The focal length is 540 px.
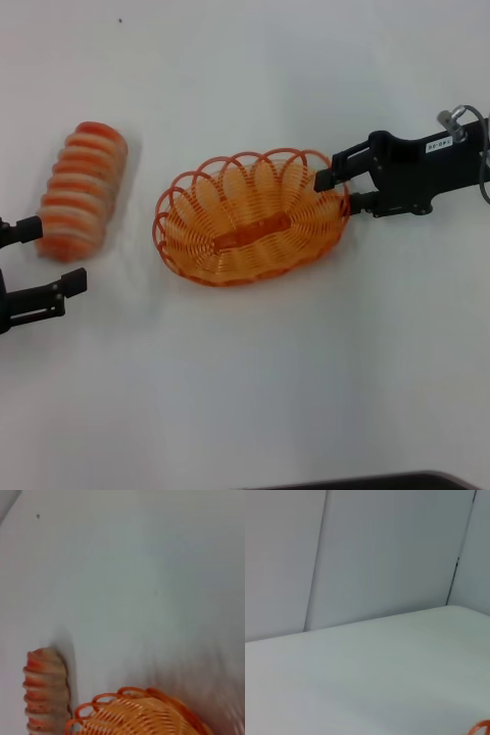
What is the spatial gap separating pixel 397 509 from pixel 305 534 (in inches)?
6.83

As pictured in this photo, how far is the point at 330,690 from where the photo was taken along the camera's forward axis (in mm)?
496

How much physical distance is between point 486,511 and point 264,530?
0.474 metres

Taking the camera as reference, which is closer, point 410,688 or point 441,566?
point 410,688

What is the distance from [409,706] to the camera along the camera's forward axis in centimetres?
49.9

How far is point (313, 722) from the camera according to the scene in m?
0.431

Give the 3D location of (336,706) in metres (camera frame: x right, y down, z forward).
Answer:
(-0.027, 0.082, 0.467)

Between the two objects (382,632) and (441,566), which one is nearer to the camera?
(382,632)

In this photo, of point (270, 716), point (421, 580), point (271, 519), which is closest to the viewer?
point (270, 716)

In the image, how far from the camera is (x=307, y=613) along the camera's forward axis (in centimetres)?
62.8

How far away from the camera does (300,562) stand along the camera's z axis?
59.1cm

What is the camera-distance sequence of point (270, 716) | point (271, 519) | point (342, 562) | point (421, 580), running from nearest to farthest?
point (270, 716), point (271, 519), point (342, 562), point (421, 580)

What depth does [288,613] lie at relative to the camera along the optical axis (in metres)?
0.601

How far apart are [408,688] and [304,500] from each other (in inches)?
8.69

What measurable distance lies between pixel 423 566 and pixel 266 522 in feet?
1.113

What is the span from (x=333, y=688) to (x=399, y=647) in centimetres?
17.4

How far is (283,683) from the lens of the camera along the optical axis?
1.608 feet

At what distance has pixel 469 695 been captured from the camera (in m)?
0.555

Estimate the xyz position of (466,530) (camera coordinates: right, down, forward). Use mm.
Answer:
(168, -140, 911)

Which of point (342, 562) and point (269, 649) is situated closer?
point (269, 649)

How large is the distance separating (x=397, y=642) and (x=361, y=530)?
14.5 centimetres

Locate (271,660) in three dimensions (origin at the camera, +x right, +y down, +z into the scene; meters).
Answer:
(-0.094, 0.048, 0.536)

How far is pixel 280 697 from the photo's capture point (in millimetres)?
462
